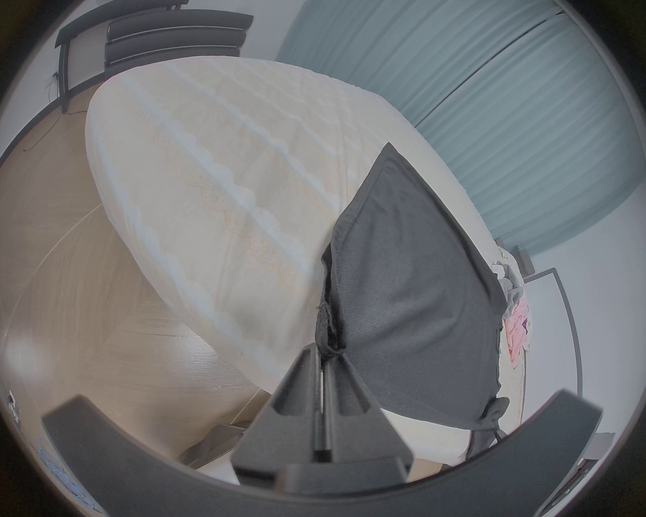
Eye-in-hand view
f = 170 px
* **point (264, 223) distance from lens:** 130 millimeters.
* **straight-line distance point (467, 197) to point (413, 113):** 826 millimeters.
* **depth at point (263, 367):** 111 millimeters.
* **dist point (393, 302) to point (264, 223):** 135 millimeters.
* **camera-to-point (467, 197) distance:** 924 millimeters.
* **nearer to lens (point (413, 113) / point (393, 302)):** Point (393, 302).
